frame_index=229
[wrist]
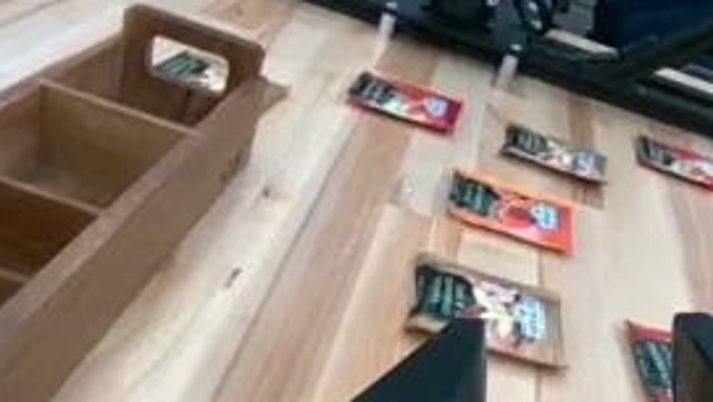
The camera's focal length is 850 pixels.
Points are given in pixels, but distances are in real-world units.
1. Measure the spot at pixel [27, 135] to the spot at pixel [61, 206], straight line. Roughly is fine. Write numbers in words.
Eighty-one millimetres.
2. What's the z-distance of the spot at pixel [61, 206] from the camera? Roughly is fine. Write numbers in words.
Three hundred fourteen millimetres.
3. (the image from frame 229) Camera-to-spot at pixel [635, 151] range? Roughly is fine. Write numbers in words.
Six hundred forty-two millimetres.
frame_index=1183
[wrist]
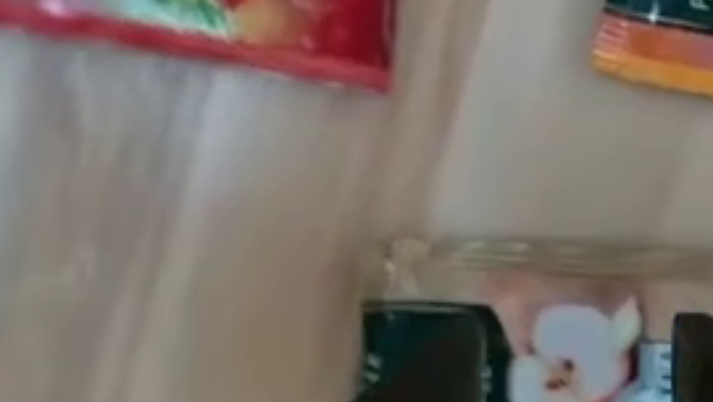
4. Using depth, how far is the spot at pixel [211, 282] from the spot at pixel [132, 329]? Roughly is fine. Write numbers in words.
Seventeen millimetres.
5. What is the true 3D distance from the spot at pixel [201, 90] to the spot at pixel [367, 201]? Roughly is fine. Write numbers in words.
Thirty-five millimetres.
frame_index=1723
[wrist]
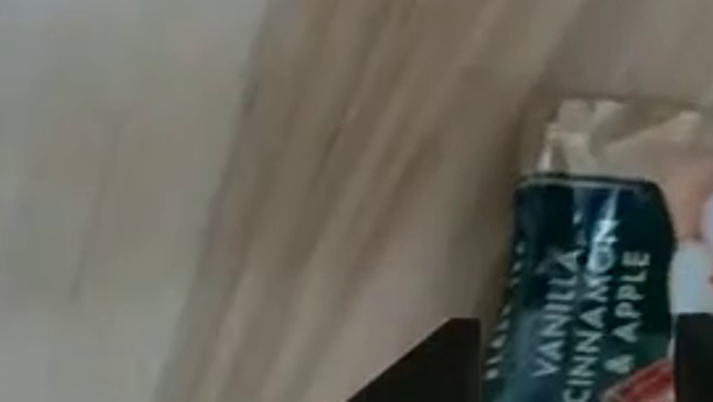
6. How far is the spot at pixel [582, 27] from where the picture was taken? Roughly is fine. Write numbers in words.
One hundred nineteen millimetres.
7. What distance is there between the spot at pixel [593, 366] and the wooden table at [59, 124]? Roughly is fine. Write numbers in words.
Eighty-seven millimetres.
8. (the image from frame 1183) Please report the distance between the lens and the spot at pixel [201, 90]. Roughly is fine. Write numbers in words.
One hundred sixty millimetres.
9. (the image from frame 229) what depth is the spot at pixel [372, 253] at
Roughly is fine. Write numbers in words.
Four hundred twenty-six millimetres.
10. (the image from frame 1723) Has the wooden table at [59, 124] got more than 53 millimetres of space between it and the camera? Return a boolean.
True
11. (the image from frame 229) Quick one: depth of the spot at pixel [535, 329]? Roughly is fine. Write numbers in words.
Three hundred ninety-nine millimetres.
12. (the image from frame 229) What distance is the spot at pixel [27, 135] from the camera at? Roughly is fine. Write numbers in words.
Three hundred eighty-two millimetres.
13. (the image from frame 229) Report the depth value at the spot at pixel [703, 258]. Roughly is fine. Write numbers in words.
Five hundred eleven millimetres.
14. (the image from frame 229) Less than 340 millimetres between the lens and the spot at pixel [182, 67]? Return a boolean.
False
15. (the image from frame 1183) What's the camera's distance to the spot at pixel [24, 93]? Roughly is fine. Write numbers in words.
One hundred sixty-two millimetres.
